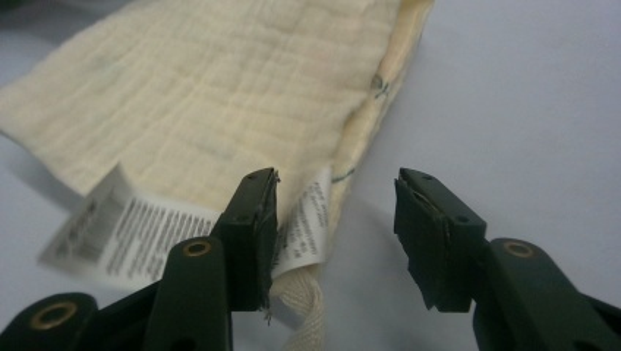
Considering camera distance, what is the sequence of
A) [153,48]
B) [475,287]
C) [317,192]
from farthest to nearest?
1. [153,48]
2. [317,192]
3. [475,287]

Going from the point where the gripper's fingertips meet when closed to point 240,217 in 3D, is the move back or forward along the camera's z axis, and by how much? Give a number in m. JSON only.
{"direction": "back", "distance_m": 0.042}

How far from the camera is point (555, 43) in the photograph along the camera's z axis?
157 millimetres

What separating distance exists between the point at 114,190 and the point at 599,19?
23.8cm

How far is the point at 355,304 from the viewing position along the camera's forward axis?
10.9 centimetres

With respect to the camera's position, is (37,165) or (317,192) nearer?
(317,192)

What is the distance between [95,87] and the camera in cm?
15.1

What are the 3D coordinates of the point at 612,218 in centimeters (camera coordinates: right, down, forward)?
(11.2, 1.6, 11.7)

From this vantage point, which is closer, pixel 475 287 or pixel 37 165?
pixel 475 287

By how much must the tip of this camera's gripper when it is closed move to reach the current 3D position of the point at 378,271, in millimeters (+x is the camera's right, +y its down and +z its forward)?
(16, 28, 1)

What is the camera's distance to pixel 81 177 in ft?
0.398

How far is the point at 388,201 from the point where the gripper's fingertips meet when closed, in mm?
26

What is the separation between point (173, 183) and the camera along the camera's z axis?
0.121 metres

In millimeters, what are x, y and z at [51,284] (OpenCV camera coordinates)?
(-98, 42, 120)

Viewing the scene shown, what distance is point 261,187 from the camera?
82 millimetres

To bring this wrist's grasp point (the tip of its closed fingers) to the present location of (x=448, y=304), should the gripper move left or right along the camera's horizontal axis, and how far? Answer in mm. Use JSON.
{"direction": "right", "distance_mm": 23}

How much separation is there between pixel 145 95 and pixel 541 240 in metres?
0.176

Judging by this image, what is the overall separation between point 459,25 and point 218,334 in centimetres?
18.3

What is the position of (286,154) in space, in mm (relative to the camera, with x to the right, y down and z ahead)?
(-9, -8, 123)

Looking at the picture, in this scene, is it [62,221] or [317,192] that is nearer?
[317,192]

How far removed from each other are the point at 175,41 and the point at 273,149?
0.091 metres

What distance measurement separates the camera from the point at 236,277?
0.229ft

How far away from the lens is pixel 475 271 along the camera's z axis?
6.9cm

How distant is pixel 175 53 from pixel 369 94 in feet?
0.343

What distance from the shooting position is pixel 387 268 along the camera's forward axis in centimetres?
11.4

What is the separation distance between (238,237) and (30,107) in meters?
0.135

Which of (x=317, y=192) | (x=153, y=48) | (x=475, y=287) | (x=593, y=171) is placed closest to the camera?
(x=475, y=287)
